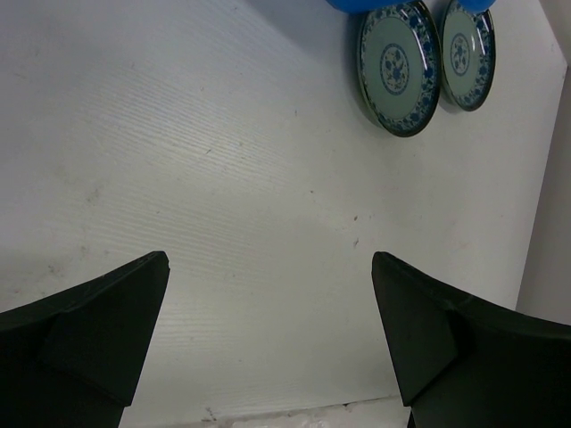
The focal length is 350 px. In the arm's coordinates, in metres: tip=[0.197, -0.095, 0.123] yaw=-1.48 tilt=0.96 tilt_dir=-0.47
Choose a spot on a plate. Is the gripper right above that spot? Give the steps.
Plate: pixel (399, 62)
Going straight down, the gripper lands at: (175, 226)
Offset right in the picture ≈ 0.249 m
Offset up in the picture ≈ 0.157 m
Picture right, in the arm's axes = (cos(yaw), sin(yaw)) = (cos(-1.48), sin(-1.48)) = (0.091, -0.996)
Picture up, in the arm's axes = (-sin(yaw), cos(yaw)) = (0.996, 0.091)
Move = offset right × picture right + offset up × picture up = 0.249 × (0.091, -0.996) + 0.157 × (0.996, 0.091) = (0.179, -0.234) m
Target = tip + move = (0.197, -0.095) + (0.179, -0.234) = (0.376, -0.329) m
Distance to move = √(0.179² + (-0.234)²) = 0.295 m
Lined up (within 0.02 m)? 0.295 ≥ 0.02, so no
